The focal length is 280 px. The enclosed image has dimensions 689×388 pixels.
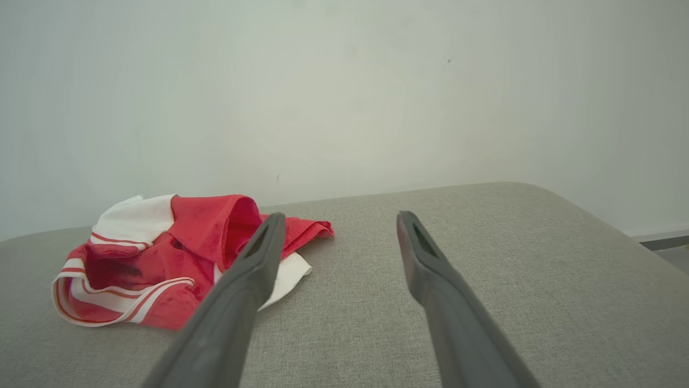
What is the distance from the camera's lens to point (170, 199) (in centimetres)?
32.6

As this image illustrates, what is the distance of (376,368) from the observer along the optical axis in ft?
0.647

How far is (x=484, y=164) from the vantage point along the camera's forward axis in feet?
2.052

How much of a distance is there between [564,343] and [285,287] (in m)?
0.235

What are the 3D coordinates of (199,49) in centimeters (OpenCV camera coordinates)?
(-27.6, -27.3, 55.0)

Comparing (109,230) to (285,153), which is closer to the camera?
(109,230)

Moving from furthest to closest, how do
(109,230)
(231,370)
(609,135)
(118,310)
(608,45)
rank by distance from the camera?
(609,135)
(608,45)
(109,230)
(118,310)
(231,370)

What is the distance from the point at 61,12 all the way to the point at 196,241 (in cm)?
59.8

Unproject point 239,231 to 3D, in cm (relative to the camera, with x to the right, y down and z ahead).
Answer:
(-10.8, 3.9, 28.8)

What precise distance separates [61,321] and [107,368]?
105mm

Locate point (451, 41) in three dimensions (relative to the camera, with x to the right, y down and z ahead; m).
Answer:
(0.204, -0.290, 0.546)

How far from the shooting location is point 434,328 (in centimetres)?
7.3

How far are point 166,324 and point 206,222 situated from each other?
10.4cm

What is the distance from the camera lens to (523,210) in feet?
1.260

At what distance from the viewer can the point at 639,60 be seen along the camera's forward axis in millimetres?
547

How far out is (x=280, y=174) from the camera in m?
0.636

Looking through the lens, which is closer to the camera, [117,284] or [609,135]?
[117,284]

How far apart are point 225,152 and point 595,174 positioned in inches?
33.29

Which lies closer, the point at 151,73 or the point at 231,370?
the point at 231,370

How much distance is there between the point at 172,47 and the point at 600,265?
0.740 m

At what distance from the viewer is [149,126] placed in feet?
1.963

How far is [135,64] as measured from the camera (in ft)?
1.830

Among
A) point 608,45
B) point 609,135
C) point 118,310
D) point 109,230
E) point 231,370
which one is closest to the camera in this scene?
point 231,370
